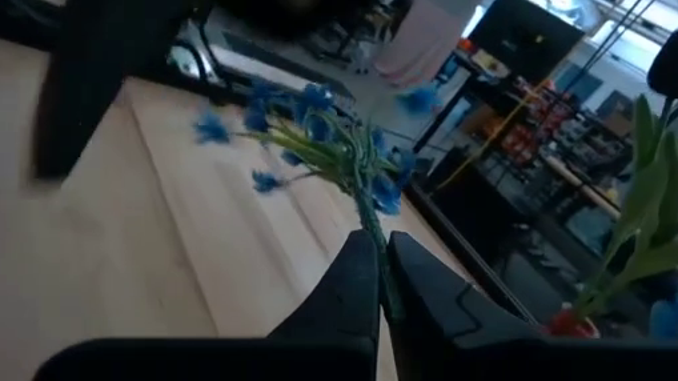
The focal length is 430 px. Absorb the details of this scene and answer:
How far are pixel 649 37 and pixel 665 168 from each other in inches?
192.02

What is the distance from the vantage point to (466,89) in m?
3.013

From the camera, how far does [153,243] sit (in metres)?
0.299

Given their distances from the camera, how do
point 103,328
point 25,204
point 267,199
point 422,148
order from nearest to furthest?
1. point 103,328
2. point 25,204
3. point 267,199
4. point 422,148

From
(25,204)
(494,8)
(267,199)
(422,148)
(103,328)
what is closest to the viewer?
(103,328)

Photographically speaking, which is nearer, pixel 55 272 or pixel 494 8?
pixel 55 272

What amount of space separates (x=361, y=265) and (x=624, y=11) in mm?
5211

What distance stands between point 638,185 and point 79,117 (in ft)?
1.078

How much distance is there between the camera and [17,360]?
20.1 centimetres

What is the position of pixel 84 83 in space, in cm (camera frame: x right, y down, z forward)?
(-4.7, -2.0, 7.9)

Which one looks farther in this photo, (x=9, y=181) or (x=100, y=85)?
(x=9, y=181)

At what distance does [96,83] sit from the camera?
0.265ft

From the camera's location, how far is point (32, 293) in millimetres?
227

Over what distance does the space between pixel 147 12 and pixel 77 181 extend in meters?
0.258

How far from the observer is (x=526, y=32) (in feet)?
8.503

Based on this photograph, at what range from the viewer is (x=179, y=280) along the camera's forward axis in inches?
11.39

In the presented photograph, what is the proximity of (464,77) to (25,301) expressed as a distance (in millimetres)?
3172

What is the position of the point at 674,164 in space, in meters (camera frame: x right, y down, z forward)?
(0.193, -0.015, 0.245)

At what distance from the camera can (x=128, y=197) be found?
0.318 m

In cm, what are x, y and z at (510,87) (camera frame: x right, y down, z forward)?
(107.8, -64.8, 268.1)

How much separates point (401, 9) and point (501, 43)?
7.642ft

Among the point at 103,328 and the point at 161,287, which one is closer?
the point at 103,328

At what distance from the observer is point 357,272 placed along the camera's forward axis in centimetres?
8.0
